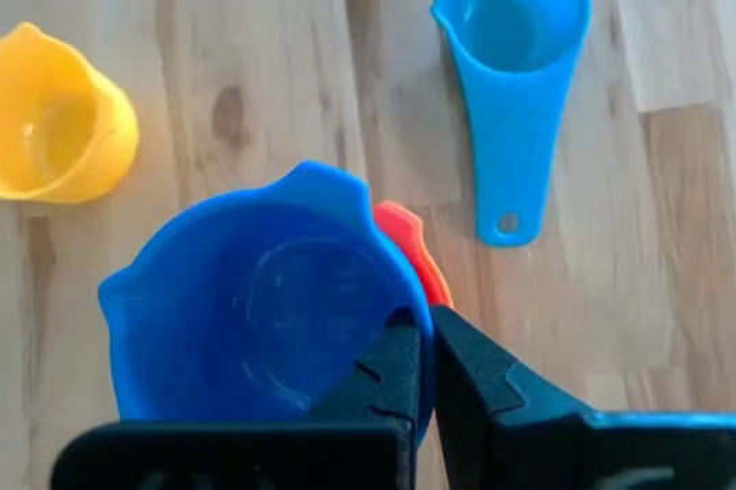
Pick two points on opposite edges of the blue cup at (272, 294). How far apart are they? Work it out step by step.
Actual size ≈ 7.5 cm
Opposite edges: (102, 284), (424, 303)
Apparent size = sqrt((424 - 102)^2 + (303 - 284)^2) = 323 px
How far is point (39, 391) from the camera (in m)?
0.221
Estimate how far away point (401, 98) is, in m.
0.220
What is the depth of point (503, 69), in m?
0.201
